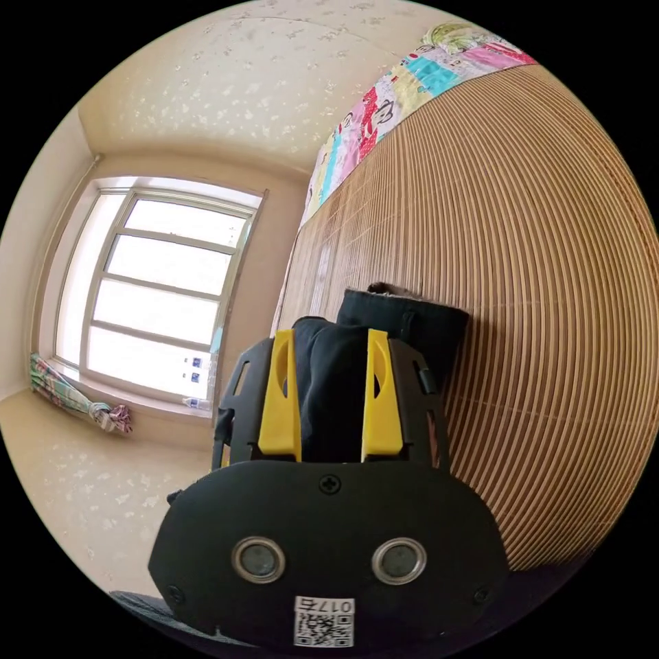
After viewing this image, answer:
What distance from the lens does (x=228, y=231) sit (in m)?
1.947

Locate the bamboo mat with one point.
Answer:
(522, 288)

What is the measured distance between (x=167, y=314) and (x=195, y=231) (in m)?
1.031

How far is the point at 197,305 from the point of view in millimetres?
1846

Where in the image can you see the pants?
[412,329]

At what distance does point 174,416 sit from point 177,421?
7.5 centimetres

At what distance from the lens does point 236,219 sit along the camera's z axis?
197.4 cm

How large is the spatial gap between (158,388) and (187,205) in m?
2.246

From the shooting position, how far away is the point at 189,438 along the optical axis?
1.650 m

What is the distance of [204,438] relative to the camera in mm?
1715

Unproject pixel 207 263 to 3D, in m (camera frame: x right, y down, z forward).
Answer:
(-1.396, -0.849, 1.874)

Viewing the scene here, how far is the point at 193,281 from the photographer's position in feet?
5.956

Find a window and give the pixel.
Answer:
(158, 288)

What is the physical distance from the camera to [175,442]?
1576 millimetres

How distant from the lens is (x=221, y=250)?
1.915 metres

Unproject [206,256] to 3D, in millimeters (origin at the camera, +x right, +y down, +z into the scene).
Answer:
(-1420, -934, 1861)

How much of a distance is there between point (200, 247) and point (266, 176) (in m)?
1.163
